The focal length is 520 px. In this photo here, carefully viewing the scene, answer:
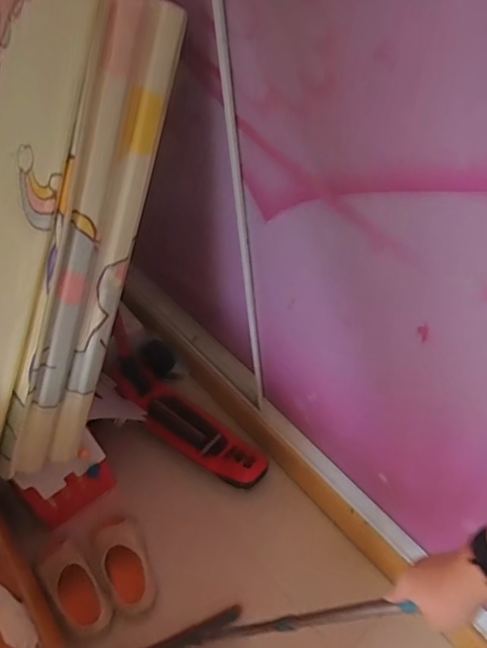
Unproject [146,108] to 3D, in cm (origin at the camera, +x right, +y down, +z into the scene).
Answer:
(-15.5, -35.2, 92.7)

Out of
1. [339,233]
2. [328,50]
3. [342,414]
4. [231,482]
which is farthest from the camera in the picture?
[231,482]

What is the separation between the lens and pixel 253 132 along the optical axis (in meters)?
0.894

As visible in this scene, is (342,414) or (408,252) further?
(342,414)

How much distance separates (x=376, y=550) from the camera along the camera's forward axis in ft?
3.772

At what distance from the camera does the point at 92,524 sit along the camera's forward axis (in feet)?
4.244

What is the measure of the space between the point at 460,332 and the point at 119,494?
0.981m

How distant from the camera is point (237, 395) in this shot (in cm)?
152.4

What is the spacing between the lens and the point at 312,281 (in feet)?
3.145

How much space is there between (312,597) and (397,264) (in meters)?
0.856

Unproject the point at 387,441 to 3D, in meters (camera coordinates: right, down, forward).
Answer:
(0.283, 0.231, 0.981)

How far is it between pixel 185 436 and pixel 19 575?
22.55 inches

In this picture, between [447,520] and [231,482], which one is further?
[231,482]

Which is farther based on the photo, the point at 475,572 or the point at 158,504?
the point at 158,504

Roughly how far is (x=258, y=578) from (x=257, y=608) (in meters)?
0.066

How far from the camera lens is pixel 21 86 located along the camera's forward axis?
37.93 inches

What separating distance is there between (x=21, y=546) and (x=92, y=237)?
0.778m

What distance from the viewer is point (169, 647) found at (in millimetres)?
1114

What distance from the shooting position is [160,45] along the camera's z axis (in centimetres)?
88.7

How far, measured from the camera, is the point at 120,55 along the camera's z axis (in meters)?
0.832

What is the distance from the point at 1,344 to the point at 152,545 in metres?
0.585

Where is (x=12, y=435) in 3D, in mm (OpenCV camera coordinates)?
(-449, 224, 1072)

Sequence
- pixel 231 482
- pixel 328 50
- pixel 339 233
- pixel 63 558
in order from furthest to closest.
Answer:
pixel 231 482 > pixel 63 558 > pixel 339 233 > pixel 328 50
